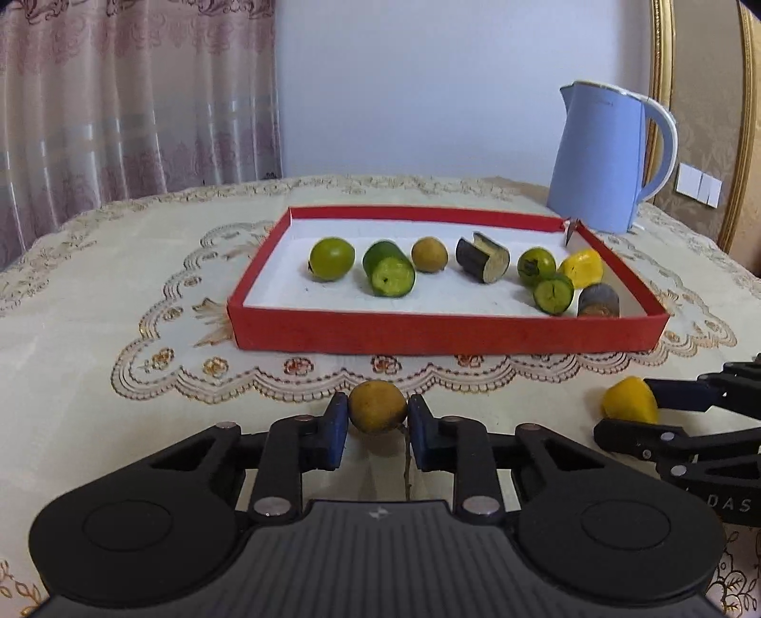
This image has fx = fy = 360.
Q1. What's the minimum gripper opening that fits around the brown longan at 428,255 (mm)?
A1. About 31 mm, judging by the image.

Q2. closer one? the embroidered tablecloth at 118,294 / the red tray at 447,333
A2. The red tray is in front.

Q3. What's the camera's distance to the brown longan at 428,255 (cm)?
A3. The depth is 28.7 cm.

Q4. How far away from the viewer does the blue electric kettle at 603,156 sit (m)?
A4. Roughly 0.408 m from the viewpoint.

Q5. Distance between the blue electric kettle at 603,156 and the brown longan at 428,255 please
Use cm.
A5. ~36.5 cm

